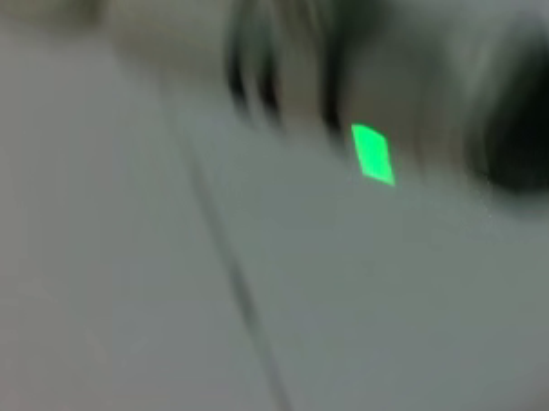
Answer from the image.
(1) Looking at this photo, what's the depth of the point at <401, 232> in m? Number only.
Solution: 0.834
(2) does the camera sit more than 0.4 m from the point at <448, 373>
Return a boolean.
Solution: true
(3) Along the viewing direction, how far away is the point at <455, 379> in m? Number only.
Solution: 0.847
